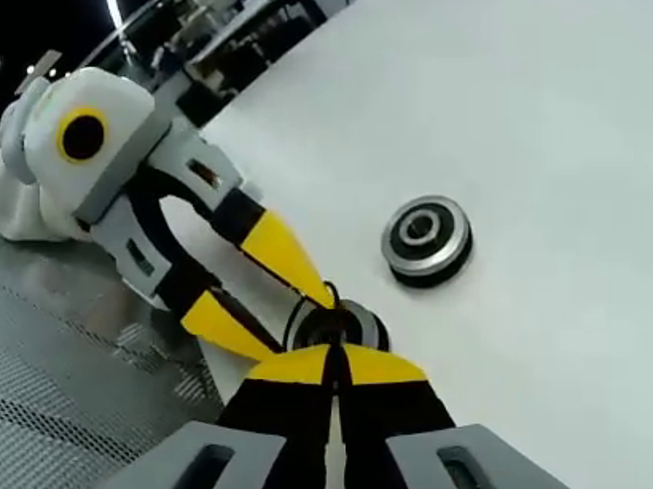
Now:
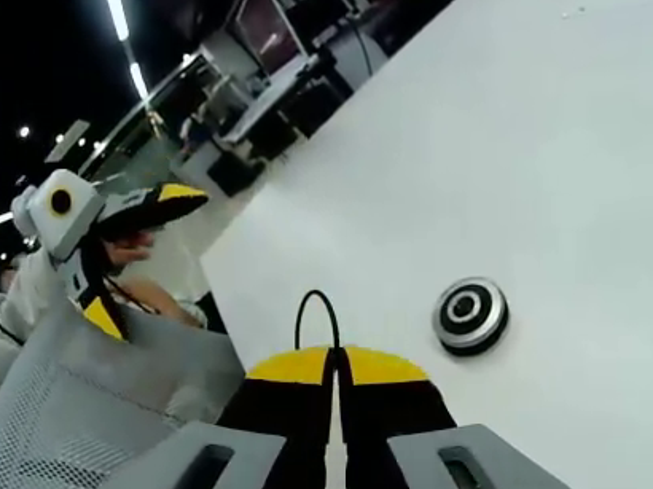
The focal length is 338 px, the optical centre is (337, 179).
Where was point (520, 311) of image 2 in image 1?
[484, 245]
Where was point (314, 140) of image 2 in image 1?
[281, 63]
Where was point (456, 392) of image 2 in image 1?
[407, 330]
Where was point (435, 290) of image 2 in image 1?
[390, 209]
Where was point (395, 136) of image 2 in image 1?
[365, 59]
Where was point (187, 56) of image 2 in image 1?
out of view
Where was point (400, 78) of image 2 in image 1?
[378, 8]
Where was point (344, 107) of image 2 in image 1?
[316, 32]
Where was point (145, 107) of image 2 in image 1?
[119, 36]
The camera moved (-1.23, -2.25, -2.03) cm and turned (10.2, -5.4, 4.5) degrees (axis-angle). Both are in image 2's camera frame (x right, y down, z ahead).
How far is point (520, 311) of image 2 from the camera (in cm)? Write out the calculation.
Match in image 1: (484, 245)
Lens distortion: too large to triangulate
Depth by eye ≈ 15.6 cm
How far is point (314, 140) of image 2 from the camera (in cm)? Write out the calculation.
Match in image 1: (281, 63)
Lens distortion: small
With the camera's turn undone = (281, 63) rotated by (-10.2, 5.4, -4.5) degrees = (309, 131)
Disparity in y = 131 − 140 = -9 px, too small to triangulate
Depth by eye ≈ 63.7 cm
